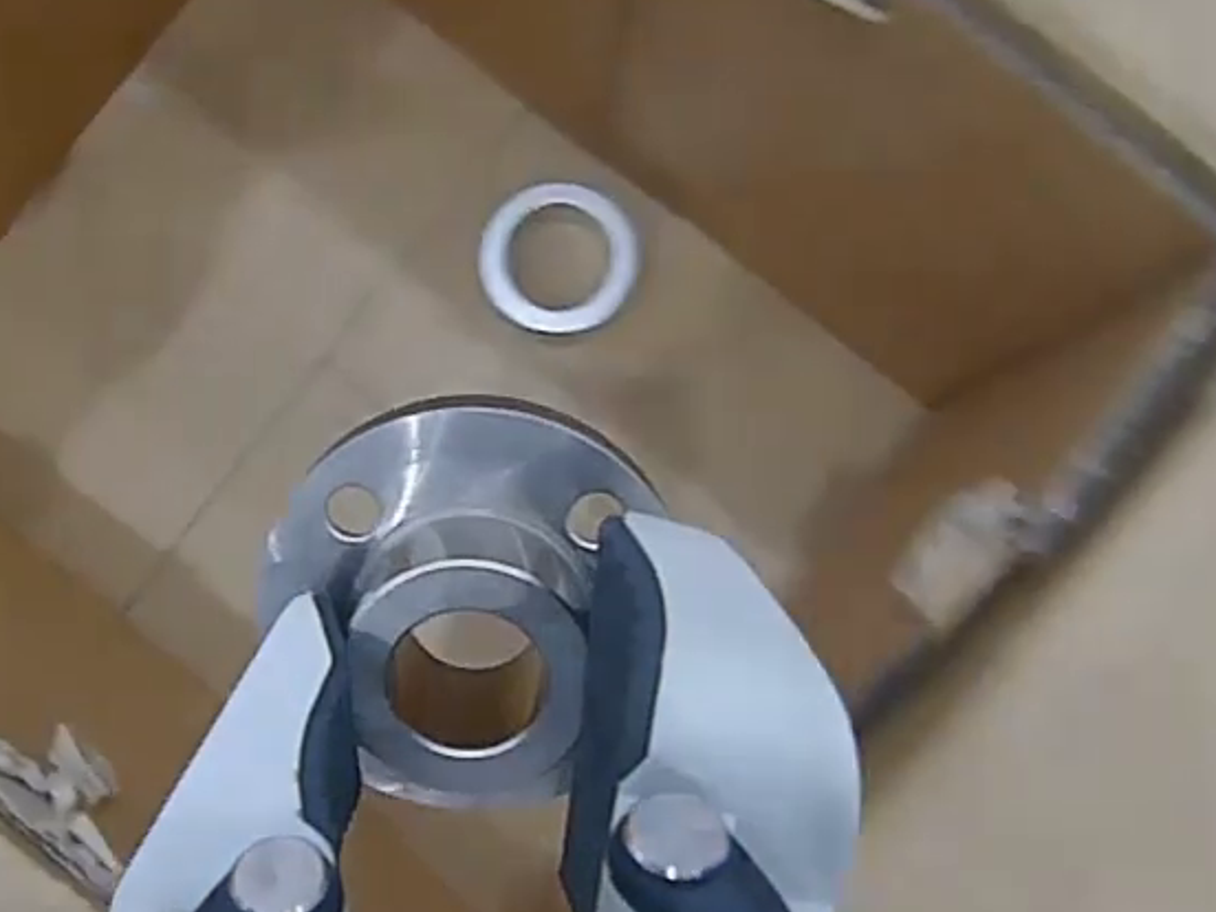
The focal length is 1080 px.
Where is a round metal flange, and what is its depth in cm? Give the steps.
Position in the image: (452, 516)
Endpoints: (372, 786), (508, 404)
Apparent size = √((508 − 372)² + (786 − 404)²) = 405 px
Physical size ≈ 4.9 cm
Distance = focal length × physical size ÷ apparent size = 1080 × 4.9 ÷ 405 = 13.1 cm
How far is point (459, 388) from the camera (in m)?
0.36
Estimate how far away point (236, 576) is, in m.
0.36
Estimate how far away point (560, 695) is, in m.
0.12
